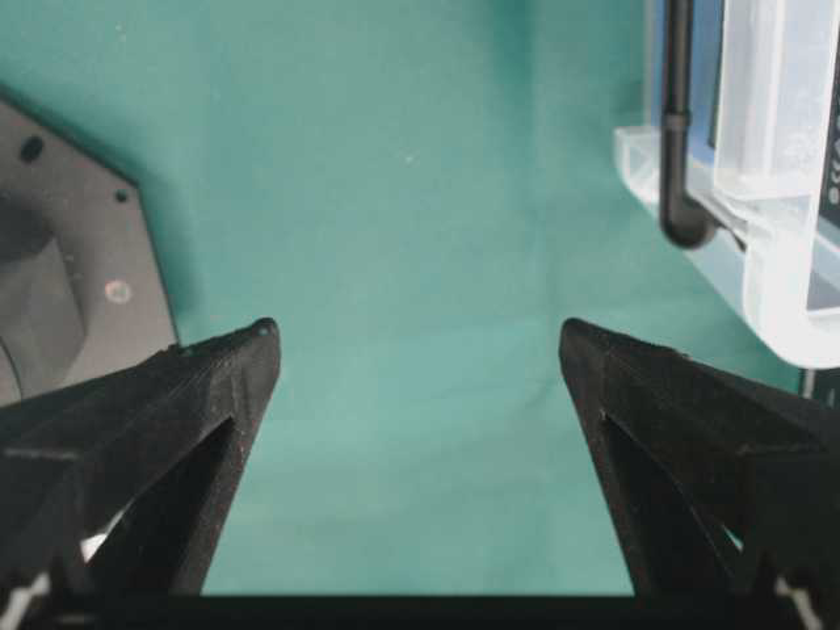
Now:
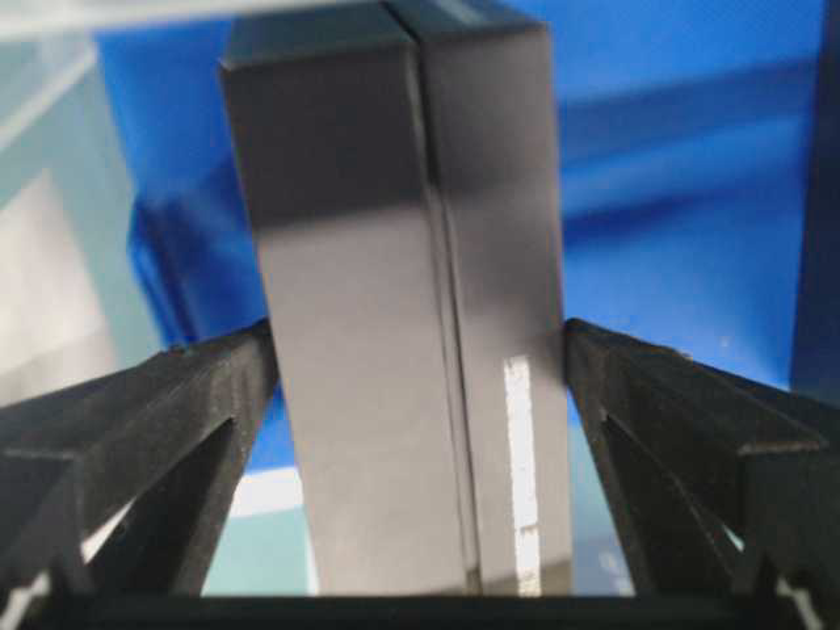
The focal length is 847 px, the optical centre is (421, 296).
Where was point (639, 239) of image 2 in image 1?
out of view
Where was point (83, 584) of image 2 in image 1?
on the gripper
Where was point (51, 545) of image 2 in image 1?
on the gripper
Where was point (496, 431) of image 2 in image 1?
out of view
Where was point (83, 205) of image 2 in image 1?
out of view
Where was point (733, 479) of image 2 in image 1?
on the gripper
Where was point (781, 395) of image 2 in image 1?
on the gripper
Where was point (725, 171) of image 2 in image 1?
out of view
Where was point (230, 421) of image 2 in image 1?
on the gripper
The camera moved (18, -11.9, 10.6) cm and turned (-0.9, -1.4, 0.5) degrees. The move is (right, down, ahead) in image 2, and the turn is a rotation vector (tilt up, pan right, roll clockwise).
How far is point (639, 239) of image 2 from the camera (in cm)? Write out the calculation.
Match in image 1: out of view, so can't triangulate
Depth ≈ 25.1 cm
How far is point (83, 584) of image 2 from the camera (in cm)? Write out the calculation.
Match in image 1: it moves with the camera, so can't triangulate
Depth ≈ 9.6 cm
